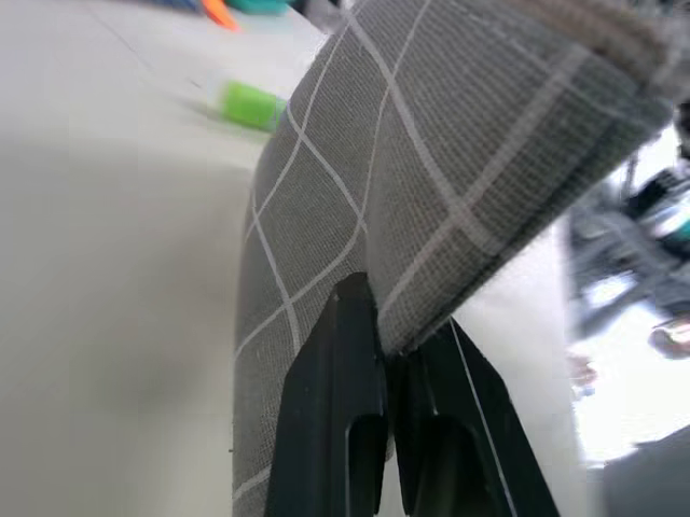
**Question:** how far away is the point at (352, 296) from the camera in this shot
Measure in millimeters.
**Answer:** 73 millimeters

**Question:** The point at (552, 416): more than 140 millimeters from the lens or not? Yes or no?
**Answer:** Yes

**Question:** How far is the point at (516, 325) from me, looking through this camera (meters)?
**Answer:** 0.289 meters

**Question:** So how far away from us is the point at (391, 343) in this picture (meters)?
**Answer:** 0.066 meters

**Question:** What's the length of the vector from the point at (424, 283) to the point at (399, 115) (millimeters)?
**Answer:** 35 millimeters

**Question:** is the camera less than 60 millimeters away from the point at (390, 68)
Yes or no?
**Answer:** No

